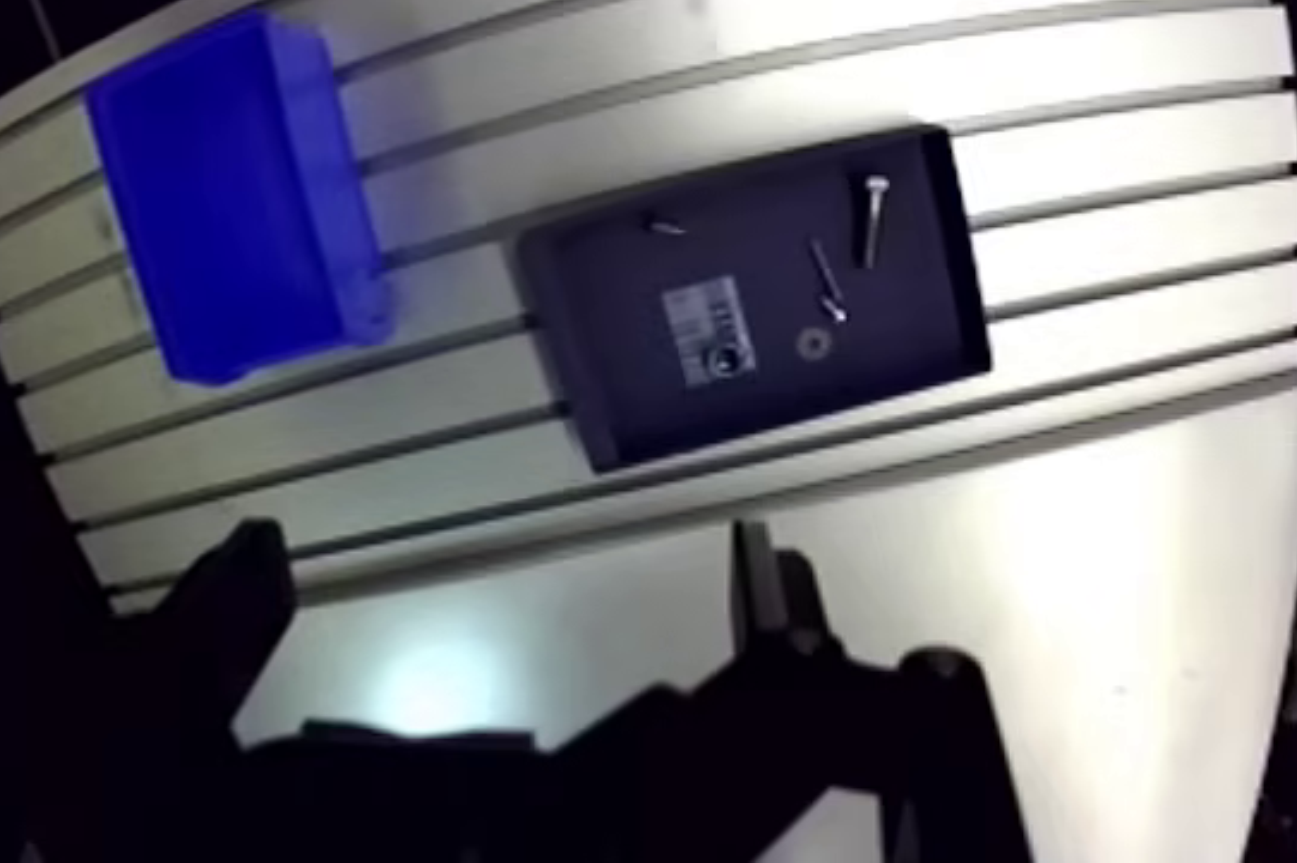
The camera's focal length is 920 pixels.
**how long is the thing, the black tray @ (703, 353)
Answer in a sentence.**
The estimated length of the black tray @ (703, 353) is 212 mm.

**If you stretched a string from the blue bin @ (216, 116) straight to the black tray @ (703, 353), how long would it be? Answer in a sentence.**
The distance separating the blue bin @ (216, 116) and the black tray @ (703, 353) is roughly 285 mm.

